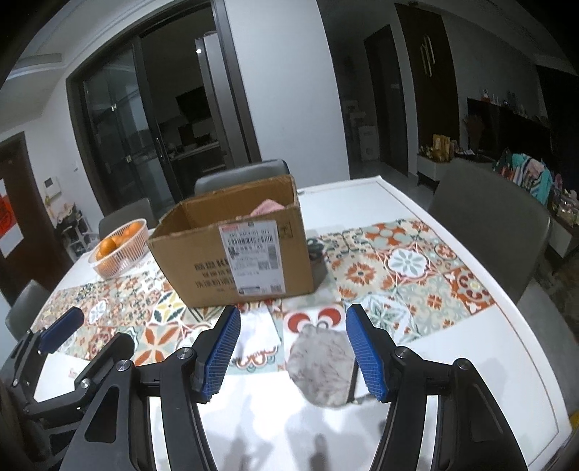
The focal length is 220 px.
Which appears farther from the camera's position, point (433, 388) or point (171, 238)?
point (171, 238)

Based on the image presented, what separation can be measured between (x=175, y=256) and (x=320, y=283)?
0.769 ft

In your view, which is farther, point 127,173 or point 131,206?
point 127,173

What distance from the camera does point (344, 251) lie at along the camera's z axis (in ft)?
1.382

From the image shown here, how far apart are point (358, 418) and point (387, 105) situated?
3.502 metres

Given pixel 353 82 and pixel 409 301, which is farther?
pixel 353 82

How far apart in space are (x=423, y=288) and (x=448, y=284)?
47 mm

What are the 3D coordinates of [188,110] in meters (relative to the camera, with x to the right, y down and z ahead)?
(-1.657, -2.075, 2.995)

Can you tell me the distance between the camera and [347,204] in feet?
1.939

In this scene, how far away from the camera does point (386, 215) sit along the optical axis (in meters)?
0.504

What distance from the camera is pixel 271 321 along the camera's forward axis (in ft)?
1.027

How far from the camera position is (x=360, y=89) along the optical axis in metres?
2.942

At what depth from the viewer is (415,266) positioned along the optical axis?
347mm

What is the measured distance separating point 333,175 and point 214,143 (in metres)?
2.395

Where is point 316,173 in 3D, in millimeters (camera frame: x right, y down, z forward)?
(192, -443, 1539)

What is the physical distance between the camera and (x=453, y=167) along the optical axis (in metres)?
0.454

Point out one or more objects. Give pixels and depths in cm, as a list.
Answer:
- tabletop (468,349): 19.3 cm

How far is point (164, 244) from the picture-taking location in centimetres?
28.9
